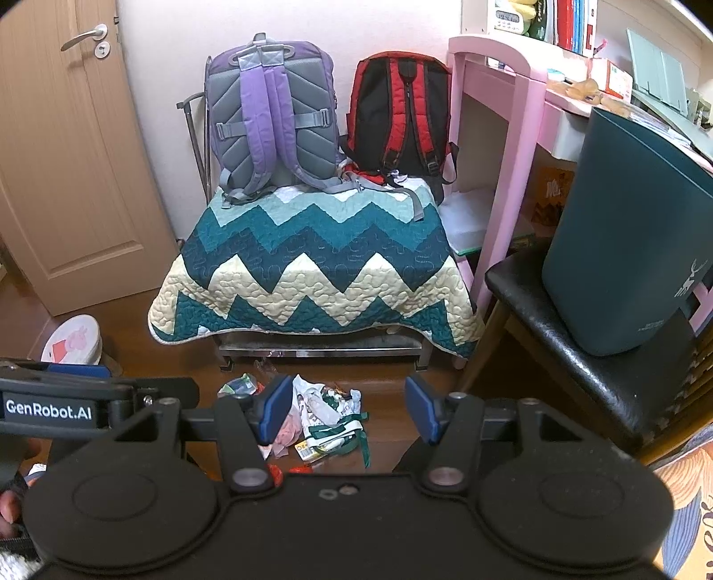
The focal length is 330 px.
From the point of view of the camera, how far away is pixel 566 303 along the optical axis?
1.423ft

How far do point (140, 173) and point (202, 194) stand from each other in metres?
0.247

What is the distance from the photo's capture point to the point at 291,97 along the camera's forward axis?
65.6 cm

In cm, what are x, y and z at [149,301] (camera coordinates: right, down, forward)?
(-80.5, -0.6, 116.7)

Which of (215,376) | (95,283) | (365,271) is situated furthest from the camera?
(95,283)

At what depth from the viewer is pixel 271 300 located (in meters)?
0.696

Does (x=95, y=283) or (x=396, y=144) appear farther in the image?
(x=95, y=283)

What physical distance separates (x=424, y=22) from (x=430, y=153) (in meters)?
0.401

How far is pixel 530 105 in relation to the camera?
1.272ft

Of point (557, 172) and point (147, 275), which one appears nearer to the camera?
point (557, 172)

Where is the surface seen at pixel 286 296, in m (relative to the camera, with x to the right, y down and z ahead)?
(-0.131, -0.014, 0.689)

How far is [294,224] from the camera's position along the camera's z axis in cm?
76.0

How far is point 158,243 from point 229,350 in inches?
22.16

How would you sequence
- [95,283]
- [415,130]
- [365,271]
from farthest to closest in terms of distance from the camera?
[95,283] → [415,130] → [365,271]

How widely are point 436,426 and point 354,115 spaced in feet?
2.934

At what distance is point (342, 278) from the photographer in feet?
2.167

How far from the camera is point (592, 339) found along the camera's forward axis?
1.284 ft

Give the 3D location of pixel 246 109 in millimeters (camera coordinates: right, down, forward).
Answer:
(-232, -439, 638)

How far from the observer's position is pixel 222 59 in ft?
1.889

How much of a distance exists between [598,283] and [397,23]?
2.680ft

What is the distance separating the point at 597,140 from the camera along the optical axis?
284mm

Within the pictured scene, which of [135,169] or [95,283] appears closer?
[135,169]

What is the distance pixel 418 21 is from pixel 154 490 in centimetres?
102.7
